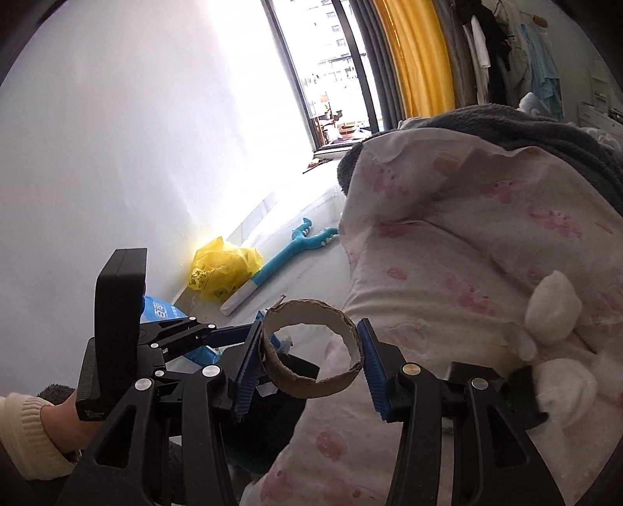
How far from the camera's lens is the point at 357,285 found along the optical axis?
292 mm

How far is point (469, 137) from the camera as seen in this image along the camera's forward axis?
0.194 meters

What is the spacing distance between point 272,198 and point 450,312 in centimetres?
155.7

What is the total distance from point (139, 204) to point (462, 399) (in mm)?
1072

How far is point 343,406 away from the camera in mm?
170

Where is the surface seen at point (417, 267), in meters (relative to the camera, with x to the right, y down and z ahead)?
(0.126, 0.006, 0.264)

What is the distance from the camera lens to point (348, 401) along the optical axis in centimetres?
17.2

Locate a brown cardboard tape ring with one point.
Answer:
(312, 352)

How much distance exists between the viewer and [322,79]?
6.932 ft

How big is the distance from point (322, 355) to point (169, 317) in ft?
1.636

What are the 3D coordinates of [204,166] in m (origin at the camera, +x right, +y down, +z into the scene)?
(-0.543, -0.491, 1.066)

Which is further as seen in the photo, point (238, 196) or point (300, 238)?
point (238, 196)

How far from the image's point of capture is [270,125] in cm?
154.4

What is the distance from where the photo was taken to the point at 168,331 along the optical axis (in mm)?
189

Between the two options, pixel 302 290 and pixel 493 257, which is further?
pixel 302 290

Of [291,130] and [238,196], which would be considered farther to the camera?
[291,130]

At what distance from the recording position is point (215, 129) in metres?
1.098

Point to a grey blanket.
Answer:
[526,136]

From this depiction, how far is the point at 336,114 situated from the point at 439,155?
3021 mm
